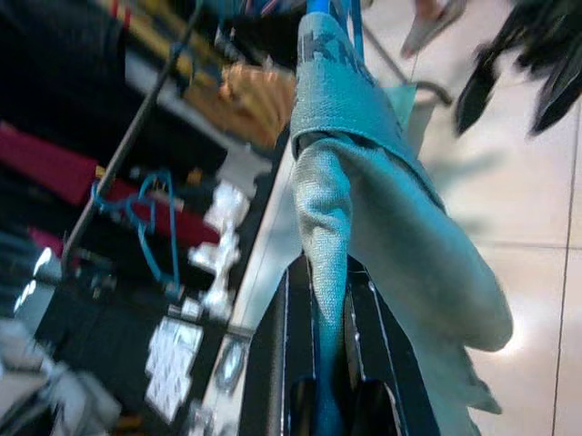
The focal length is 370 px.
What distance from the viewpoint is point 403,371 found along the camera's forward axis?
6.7 centimetres

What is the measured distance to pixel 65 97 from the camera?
29.64 inches

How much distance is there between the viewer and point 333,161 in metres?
0.099

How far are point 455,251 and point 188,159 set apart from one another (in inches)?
34.31

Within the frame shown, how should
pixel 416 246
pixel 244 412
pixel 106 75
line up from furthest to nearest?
pixel 106 75
pixel 416 246
pixel 244 412

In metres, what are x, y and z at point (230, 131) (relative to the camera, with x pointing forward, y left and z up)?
(0.956, 0.161, 0.221)

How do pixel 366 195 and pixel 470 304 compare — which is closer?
pixel 366 195

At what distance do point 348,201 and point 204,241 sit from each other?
842mm

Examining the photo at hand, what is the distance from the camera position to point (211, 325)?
2.454 ft

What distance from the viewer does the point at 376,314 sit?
0.076 metres

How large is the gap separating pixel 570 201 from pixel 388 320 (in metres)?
1.102

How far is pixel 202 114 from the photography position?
3.007 ft

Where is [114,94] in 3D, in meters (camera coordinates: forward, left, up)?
(0.792, 0.386, 0.263)

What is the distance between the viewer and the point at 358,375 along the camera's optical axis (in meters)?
0.067

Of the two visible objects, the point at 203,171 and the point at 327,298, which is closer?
the point at 327,298

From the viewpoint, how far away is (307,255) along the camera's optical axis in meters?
0.089

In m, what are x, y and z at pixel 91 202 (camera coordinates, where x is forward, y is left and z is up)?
(0.645, 0.354, 0.025)

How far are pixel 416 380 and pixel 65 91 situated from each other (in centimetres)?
88.5

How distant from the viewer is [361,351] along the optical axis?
6.9 centimetres

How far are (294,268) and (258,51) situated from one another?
90.6 centimetres

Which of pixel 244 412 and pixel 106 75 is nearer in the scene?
pixel 244 412

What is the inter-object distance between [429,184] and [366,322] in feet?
0.269

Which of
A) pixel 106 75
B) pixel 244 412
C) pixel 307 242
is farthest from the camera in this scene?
pixel 106 75
